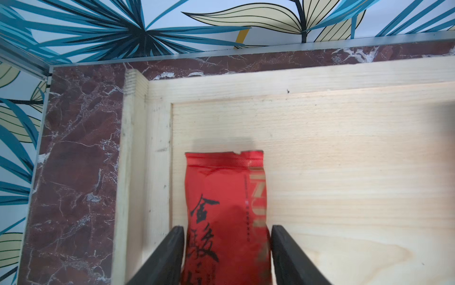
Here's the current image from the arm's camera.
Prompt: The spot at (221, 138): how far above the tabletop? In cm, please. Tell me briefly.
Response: It's 21.3 centimetres up.

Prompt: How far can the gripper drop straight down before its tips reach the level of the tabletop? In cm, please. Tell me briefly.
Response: I'd estimate 22.8 centimetres.

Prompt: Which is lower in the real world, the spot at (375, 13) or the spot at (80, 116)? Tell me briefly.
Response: The spot at (80, 116) is lower.

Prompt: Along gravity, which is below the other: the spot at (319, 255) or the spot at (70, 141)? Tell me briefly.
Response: The spot at (70, 141) is lower.

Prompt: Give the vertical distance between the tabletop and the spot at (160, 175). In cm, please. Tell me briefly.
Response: Its height is 21.7 centimetres.

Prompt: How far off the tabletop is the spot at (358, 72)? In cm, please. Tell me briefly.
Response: Its height is 21.6 centimetres.

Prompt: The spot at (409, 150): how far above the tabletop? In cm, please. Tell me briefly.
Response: Its height is 21.2 centimetres.

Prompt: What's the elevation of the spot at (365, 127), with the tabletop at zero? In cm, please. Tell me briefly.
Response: It's 21.2 centimetres up.

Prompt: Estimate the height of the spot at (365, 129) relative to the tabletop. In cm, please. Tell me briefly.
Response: It's 21.2 centimetres up.

